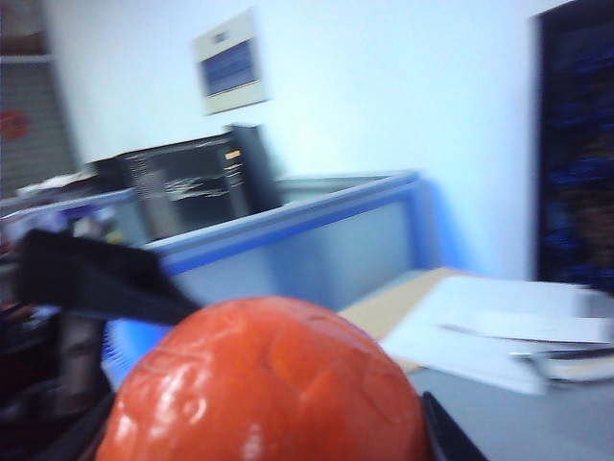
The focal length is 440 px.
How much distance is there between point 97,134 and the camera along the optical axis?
8.254 feet

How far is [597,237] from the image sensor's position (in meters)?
0.602

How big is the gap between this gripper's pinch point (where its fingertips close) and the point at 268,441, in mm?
23

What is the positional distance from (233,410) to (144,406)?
0.019 m

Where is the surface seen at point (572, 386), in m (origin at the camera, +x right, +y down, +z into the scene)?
(0.194, 0.117, 0.326)

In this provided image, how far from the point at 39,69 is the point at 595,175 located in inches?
117.82

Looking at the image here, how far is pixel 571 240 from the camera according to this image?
623mm

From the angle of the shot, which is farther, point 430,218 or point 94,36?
point 94,36

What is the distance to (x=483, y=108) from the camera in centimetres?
81.1

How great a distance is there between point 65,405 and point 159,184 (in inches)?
49.01

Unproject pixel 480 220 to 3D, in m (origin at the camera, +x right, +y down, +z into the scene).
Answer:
(0.334, -0.017, 0.871)

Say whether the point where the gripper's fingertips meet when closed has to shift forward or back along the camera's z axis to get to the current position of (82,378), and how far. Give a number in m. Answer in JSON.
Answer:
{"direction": "forward", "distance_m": 0.092}

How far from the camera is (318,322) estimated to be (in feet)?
0.320

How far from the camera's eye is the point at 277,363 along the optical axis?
0.082 metres

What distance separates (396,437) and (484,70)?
83.4 centimetres

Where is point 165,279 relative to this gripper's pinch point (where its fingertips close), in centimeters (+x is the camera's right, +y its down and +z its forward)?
(-5.8, -1.4, 10.4)

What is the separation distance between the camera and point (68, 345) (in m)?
0.186

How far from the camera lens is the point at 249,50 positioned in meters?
1.269

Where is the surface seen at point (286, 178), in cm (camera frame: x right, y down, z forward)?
(-7.7, -14.9, 127.3)

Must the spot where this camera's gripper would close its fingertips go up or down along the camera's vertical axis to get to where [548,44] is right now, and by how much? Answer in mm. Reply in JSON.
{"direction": "up", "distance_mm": 298}

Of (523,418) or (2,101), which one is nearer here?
(523,418)

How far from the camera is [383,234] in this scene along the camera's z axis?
2.810 feet

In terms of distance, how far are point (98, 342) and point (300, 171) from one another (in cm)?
107.7

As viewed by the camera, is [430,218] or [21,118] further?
[21,118]

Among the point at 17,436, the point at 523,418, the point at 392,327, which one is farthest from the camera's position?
the point at 392,327

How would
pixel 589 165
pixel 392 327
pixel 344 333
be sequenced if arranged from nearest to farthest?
pixel 344 333, pixel 392 327, pixel 589 165

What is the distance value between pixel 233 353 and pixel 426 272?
21.37 inches
